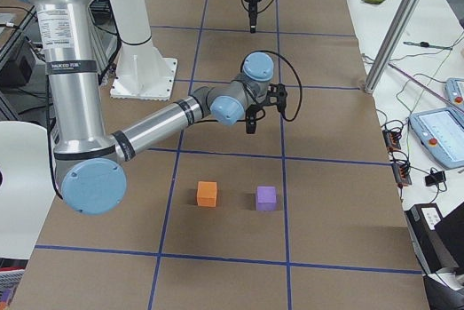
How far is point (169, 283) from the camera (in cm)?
96.6
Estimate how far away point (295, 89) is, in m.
1.451
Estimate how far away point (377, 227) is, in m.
1.072
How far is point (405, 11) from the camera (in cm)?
112.5
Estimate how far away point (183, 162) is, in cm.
122.1
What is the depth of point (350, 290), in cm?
96.0
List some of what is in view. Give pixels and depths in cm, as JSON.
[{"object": "aluminium frame post", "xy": [403, 23], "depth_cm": 115.4}, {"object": "small orange circuit board", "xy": [392, 139], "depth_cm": 137.7}]
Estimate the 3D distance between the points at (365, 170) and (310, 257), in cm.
41.3
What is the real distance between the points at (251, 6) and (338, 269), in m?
0.992
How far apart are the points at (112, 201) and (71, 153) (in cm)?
11.9
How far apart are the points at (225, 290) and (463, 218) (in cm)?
69.2
